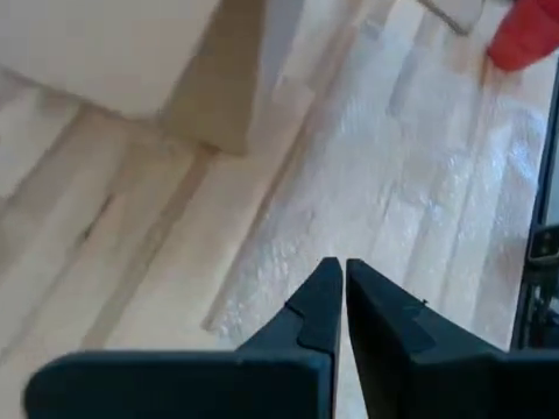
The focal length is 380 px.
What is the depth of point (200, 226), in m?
0.391
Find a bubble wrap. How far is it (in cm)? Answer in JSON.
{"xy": [405, 193], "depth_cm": 45.3}
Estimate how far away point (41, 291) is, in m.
0.342
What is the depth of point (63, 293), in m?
0.345
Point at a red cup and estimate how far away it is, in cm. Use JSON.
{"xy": [543, 22], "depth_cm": 47.4}
